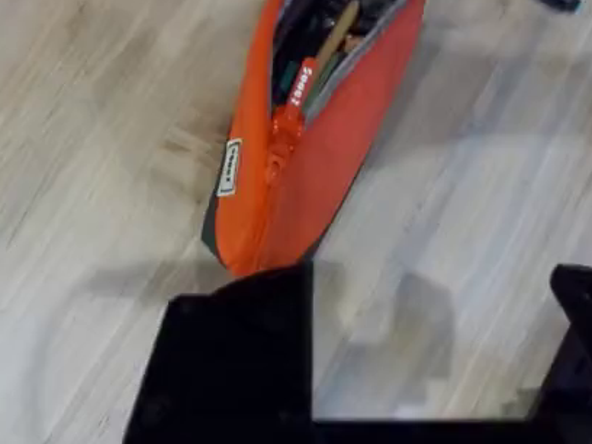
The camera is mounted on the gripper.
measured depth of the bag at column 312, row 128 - 11.7 inches
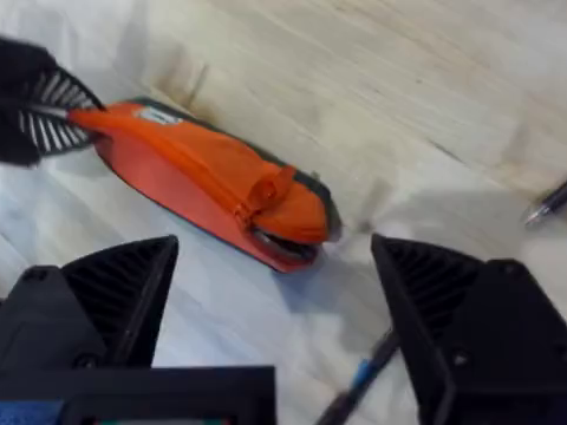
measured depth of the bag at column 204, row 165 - 11.1 inches
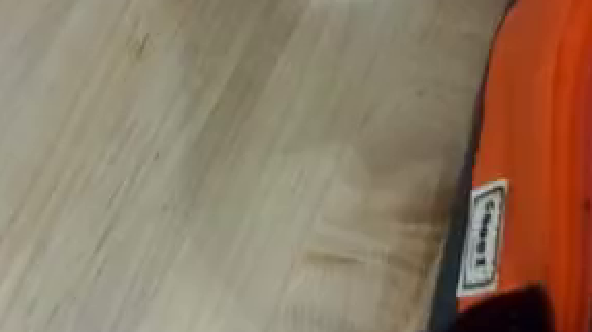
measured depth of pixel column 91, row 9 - 13.3 inches
